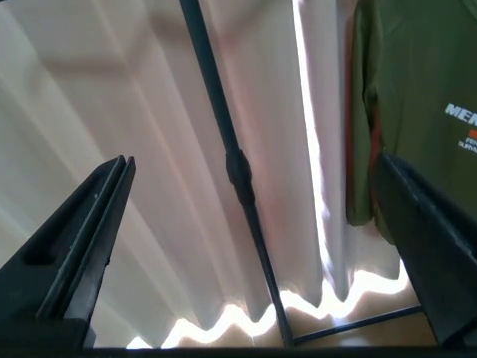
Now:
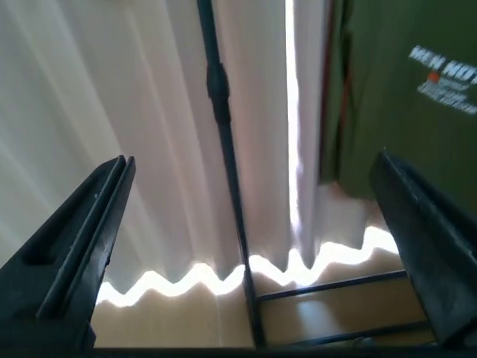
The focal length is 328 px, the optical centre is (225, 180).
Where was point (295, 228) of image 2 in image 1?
[326, 265]
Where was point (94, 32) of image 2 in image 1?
[104, 119]
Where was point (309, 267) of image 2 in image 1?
[343, 300]
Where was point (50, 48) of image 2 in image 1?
[61, 139]
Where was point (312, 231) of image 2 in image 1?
[343, 267]
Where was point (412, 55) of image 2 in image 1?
[448, 111]
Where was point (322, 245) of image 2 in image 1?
[355, 276]
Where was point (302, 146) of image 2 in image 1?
[328, 193]
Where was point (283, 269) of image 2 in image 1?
[316, 304]
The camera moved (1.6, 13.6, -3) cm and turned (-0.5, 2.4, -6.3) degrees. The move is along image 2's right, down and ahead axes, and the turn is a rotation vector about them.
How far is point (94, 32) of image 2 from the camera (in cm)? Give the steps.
In image 1: (104, 119)
Lens distortion: small
Without the rotation = (104, 119) rotated by (0.5, -2.4, 6.3) degrees = (96, 101)
Parallax in y = 101 − 32 = 69 px
Pixels from centre = 101 − 180 = -79 px
Depth = (focal length × move down − pixels from centre × move ahead) ÷ parallax = (328 × 13.6 − (-79) × (-3)) ÷ 69 = (4460.8 − 237) ÷ 69 = 4223.8 ÷ 69 = 61.2 cm
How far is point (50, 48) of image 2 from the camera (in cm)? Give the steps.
In image 1: (61, 139)
Lens distortion: small
Without the rotation = (61, 139) rotated by (0.5, -2.4, 6.3) degrees = (49, 116)
Parallax in y = 116 − 48 = 68 px
Pixels from centre = 116 − 180 = -64 px
Depth = (focal length × move down − pixels from centre × move ahead) ÷ parallax = (328 × 13.6 − (-64) × (-3)) ÷ 68 = (4460.8 − 192) ÷ 68 = 4268.8 ÷ 68 = 62.8 cm
